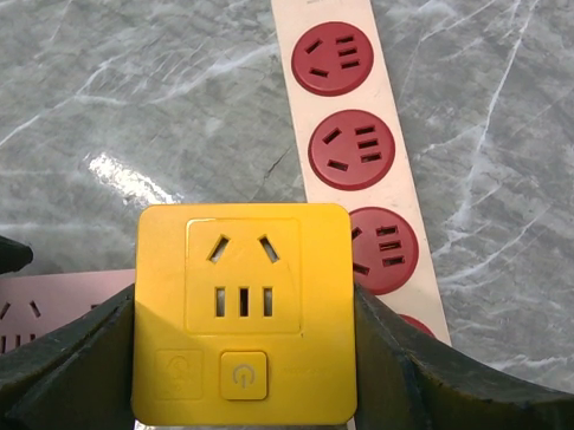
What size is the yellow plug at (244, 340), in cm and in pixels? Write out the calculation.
Physical size ≈ 5.7 cm
Edges: (244, 204), (244, 423)
Size in pixels = 423 − 204 = 219 px
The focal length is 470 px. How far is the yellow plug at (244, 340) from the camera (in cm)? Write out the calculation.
Depth = focal length × physical size ÷ size in pixels = 470 × 5.7 ÷ 219 = 12.2 cm
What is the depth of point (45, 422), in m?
0.078
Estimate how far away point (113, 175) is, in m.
0.238
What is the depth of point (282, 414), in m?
0.119
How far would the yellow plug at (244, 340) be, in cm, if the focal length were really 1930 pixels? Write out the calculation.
Depth = focal length × physical size ÷ size in pixels = 1930 × 5.7 ÷ 219 = 50.2 cm
